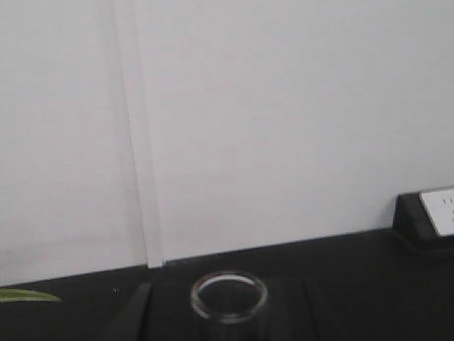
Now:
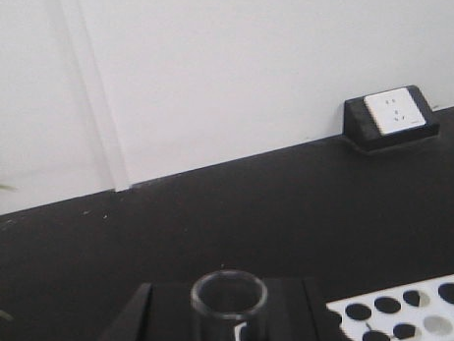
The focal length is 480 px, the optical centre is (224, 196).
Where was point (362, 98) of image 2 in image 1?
[417, 194]
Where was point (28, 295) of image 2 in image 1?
out of view
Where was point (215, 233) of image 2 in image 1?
hidden
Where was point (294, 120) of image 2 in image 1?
[342, 209]
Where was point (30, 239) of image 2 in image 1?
[54, 316]
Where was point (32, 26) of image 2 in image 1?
[88, 96]
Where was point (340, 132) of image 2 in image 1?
[390, 225]
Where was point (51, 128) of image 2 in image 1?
[91, 198]
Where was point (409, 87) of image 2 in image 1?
out of view
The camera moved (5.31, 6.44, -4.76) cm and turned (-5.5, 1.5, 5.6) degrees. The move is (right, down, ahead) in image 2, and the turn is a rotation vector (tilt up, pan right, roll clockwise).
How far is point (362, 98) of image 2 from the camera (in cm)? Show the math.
Match in image 1: (417, 194)
Lens distortion: small
Without the rotation = (417, 194) rotated by (5.5, -1.5, -5.6) degrees = (400, 130)
Disparity in x = 400 - 362 = 38 px
Pixels from centre = 400 - 224 = 176 px
Depth = (focal length * move right - pixels from centre * move ahead) / disparity = (480 * 5.31 - 176 * (-4.76)) / 38 = (2548.8 - (-837.76)) / 38 = 3386.56 / 38 = 89.1 cm
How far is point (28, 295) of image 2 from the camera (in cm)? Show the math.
Match in image 1: out of view, so can't triangulate
Estimated depth ~ 65.8 cm
